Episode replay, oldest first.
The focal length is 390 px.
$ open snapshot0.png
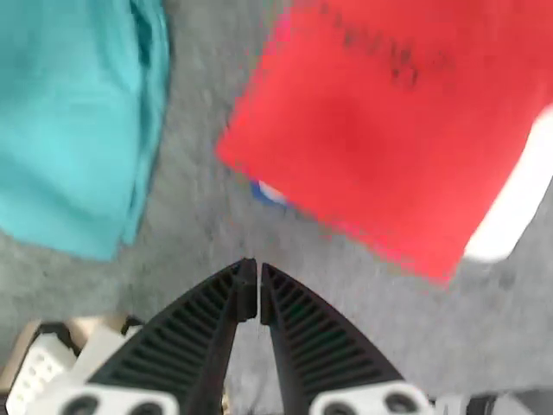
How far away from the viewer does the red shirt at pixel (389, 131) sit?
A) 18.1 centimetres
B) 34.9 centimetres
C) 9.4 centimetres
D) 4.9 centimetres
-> A
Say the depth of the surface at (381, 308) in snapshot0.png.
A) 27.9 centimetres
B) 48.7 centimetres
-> A
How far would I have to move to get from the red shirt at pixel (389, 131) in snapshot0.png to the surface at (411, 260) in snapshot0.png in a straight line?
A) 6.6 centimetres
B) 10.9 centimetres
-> A
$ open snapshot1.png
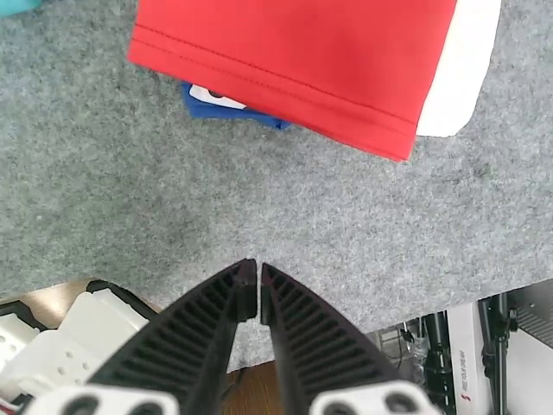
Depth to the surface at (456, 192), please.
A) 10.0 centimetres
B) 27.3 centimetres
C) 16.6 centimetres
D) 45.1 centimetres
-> B
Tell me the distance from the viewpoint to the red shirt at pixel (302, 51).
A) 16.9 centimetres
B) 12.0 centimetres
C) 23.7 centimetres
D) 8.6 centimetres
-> A
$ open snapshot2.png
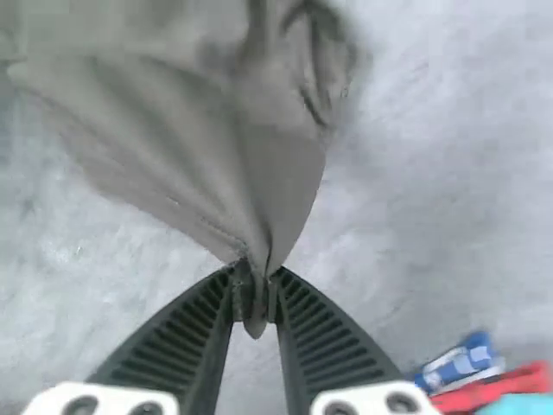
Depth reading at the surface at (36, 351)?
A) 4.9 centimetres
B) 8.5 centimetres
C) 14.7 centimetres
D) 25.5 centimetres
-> D
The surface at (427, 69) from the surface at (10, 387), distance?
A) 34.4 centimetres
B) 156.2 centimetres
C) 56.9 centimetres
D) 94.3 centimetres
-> A
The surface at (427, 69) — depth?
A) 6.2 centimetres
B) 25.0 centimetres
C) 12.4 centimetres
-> B
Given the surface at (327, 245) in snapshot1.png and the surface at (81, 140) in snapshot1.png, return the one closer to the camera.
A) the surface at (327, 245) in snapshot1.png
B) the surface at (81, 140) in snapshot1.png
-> B
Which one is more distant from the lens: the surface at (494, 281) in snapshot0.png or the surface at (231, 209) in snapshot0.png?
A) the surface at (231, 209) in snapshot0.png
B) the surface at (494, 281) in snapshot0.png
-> B
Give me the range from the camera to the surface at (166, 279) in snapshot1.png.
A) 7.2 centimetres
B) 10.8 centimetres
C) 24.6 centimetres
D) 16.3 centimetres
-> C
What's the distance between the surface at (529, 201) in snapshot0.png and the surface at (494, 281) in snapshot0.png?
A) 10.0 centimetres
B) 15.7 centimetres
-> A
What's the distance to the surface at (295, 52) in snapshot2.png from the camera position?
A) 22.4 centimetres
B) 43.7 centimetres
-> A
